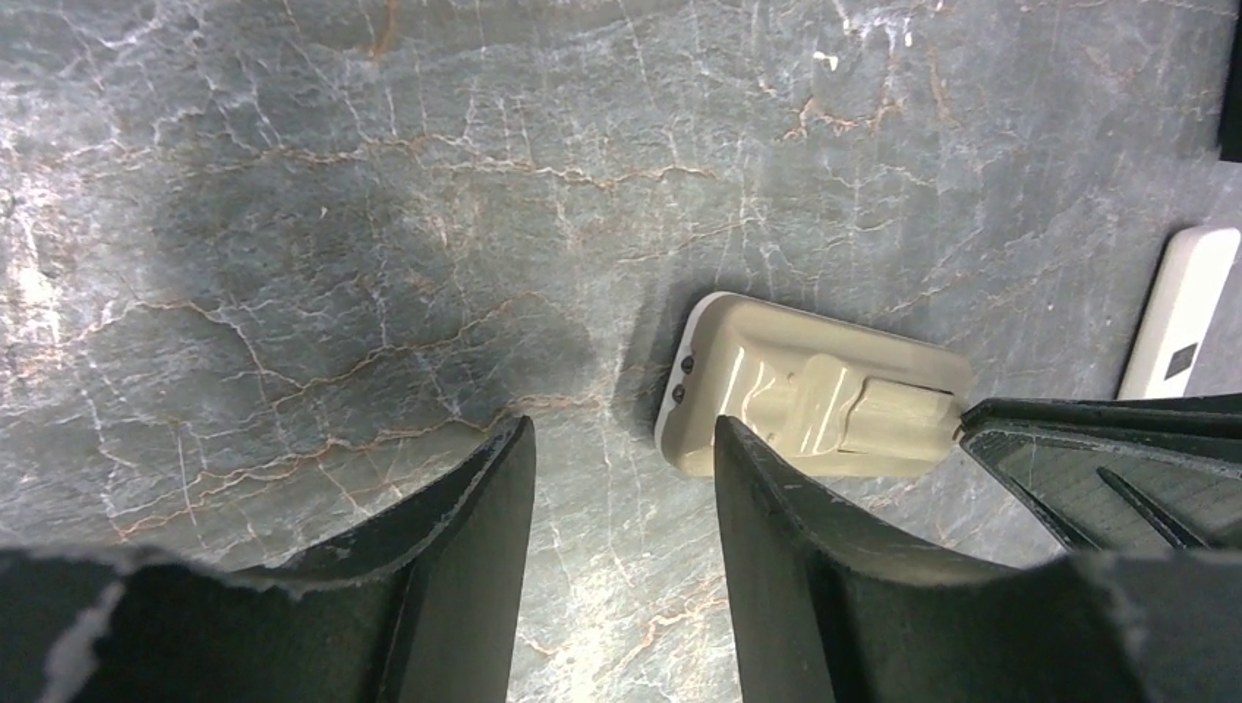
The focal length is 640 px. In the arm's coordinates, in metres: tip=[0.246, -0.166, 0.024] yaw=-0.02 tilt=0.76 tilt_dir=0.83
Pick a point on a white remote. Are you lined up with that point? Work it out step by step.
White remote: pixel (1197, 262)
Where the gripper would land if lowered vertically: (588, 408)
Gap right in the picture ≈ 0.353 m
Gap up in the picture ≈ 0.001 m
Picture right, in the arm's axes = (cos(yaw), sin(yaw)) = (cos(-0.02), sin(-0.02)) = (1.000, -0.020)
Picture up, in the arm's axes = (-sin(yaw), cos(yaw)) = (0.020, 1.000)
Move = gap right * picture right + gap up * picture up = 0.353 * (1.000, -0.020) + 0.001 * (0.020, 1.000) = (0.353, -0.006) m
Goal = tip + move = (0.246, -0.166) + (0.353, -0.006) = (0.599, -0.172) m
Distance to move = sqrt(0.353^2 + (-0.006)^2) = 0.353 m
Lined up (within 0.02 m)? 0.353 >= 0.02, so no
